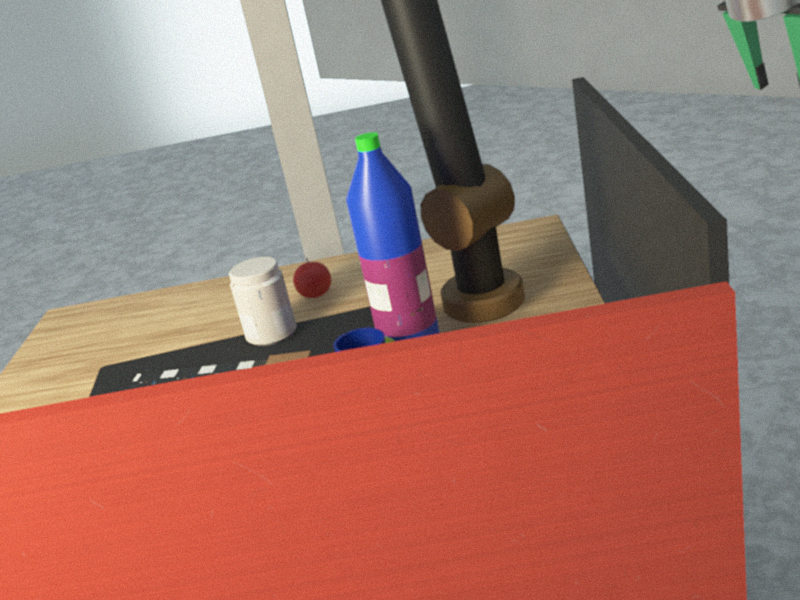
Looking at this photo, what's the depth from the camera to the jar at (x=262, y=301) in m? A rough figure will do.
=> 1.4
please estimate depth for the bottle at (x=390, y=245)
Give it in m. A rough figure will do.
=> 1.2
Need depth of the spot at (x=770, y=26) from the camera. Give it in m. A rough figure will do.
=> 4.2
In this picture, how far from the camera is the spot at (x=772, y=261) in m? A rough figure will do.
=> 2.8
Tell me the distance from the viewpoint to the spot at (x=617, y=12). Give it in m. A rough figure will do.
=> 4.7
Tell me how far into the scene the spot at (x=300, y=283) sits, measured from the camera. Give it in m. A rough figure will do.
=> 1.5
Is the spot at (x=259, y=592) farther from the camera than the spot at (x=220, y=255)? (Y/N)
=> N
